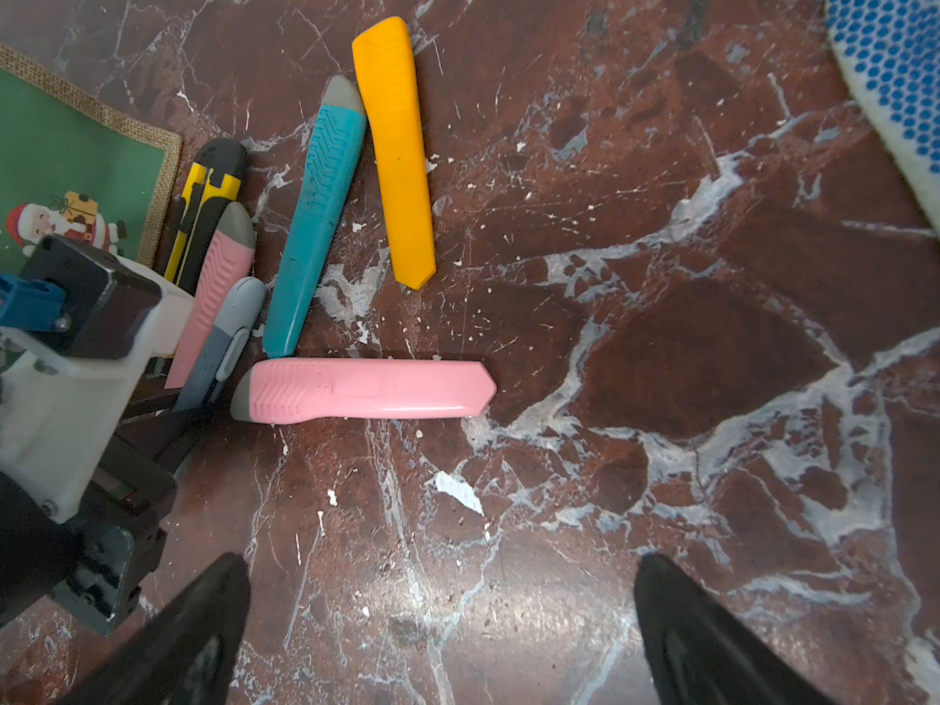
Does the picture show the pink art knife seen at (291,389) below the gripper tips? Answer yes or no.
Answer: No.
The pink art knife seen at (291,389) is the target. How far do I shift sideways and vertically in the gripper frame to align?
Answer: 82 millimeters to the left, then 44 millimeters down.
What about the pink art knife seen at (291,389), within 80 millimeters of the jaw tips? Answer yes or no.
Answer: No.
